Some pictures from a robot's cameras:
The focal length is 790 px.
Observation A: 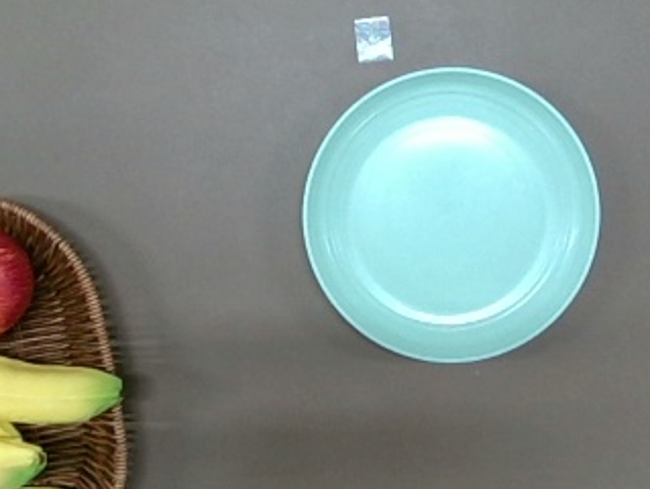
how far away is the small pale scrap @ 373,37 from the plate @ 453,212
Approximately 13.2 cm

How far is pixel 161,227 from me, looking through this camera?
Approximately 55.8 cm

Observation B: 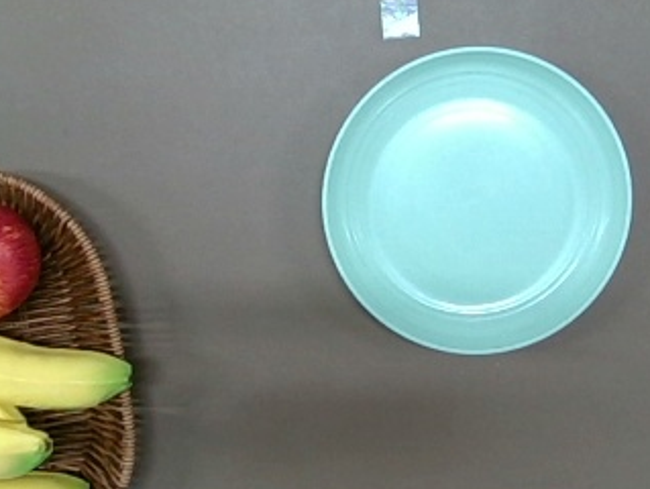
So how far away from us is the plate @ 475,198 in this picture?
Approximately 51.6 cm

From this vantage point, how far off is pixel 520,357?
Approximately 53.6 cm

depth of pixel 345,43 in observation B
Approximately 51.5 cm

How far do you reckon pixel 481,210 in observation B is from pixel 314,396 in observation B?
Approximately 17.1 cm

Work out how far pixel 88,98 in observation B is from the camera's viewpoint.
Approximately 52.9 cm

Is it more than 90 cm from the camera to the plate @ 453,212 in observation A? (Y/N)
N

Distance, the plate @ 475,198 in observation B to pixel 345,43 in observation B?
Approximately 13.3 cm

